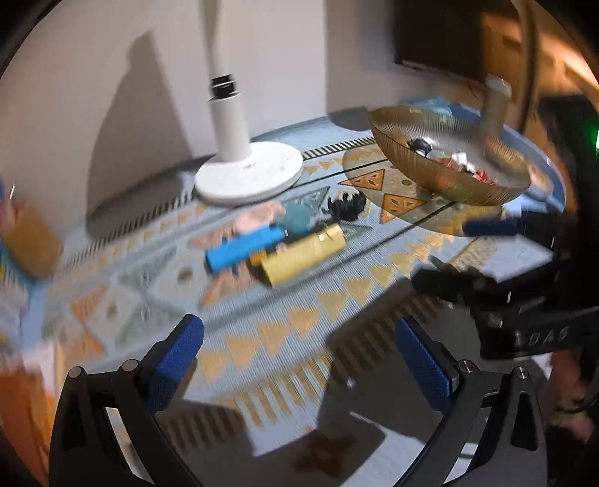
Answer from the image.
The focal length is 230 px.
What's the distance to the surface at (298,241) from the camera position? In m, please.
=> 0.214m.
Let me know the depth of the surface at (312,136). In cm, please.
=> 39.6cm.
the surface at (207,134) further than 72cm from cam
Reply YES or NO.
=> NO.
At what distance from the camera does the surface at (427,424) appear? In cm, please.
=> 10.6cm.
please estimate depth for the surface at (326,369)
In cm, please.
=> 14.5cm.
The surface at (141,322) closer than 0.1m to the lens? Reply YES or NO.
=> NO.
